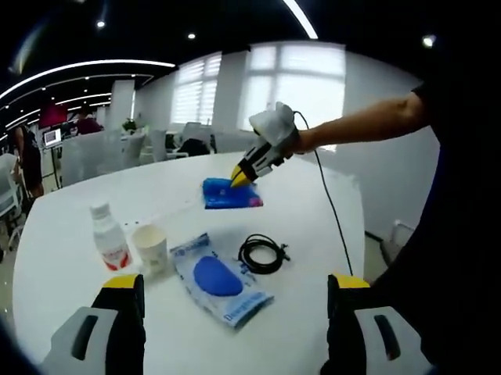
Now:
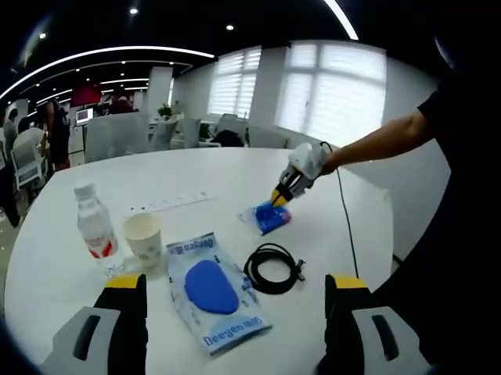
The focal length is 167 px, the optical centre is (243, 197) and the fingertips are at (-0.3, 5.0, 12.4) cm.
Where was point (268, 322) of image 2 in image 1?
[270, 294]
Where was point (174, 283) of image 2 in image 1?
[185, 279]
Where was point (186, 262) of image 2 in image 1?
[190, 261]
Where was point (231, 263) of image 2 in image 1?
[227, 256]
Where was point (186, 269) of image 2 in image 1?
[192, 266]
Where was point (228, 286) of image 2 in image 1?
[230, 273]
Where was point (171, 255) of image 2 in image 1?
[175, 257]
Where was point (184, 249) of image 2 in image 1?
[185, 250]
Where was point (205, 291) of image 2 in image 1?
[213, 280]
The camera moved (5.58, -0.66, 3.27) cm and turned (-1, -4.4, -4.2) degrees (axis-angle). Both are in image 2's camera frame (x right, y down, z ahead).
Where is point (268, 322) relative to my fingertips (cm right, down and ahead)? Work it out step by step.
In image 1: (270, 294)
Lens distortion: too large to triangulate
Depth ≈ 20.7 cm
Right of the camera ≈ 4.0 cm
Down from the camera ≈ 19.8 cm
Offset = (right, down, depth) − fingertips = (4.0, 19.8, 20.7) − (-0.3, 5.0, 12.4) = (4.3, 14.8, 8.3) cm
If I closed now, would that point be between the fingertips? no
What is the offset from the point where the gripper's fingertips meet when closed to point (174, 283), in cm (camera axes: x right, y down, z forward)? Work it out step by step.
In image 1: (185, 279)
Lens distortion: too large to triangulate
Depth ≈ 23.4 cm
Right of the camera ≈ -11.5 cm
Down from the camera ≈ 14.3 cm
Offset = (right, down, depth) − fingertips = (-11.5, 14.3, 23.4) − (-0.3, 5.0, 12.4) = (-11.2, 9.3, 11.0) cm
If I closed now, would that point be between the fingertips? no
